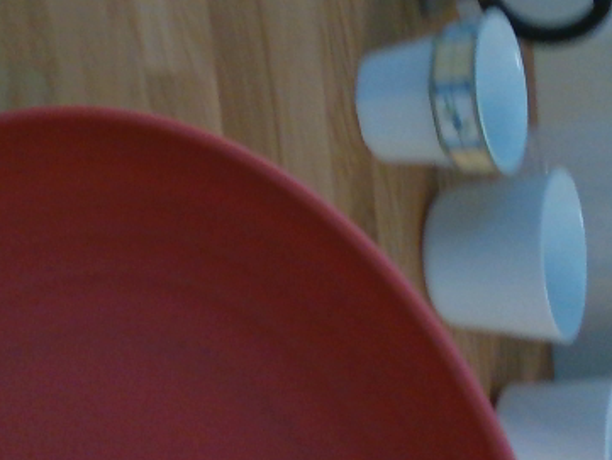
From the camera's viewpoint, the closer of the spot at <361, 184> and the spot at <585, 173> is the spot at <361, 184>.
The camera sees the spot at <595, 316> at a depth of 0.952 m.
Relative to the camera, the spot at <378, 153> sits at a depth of 0.603 m.
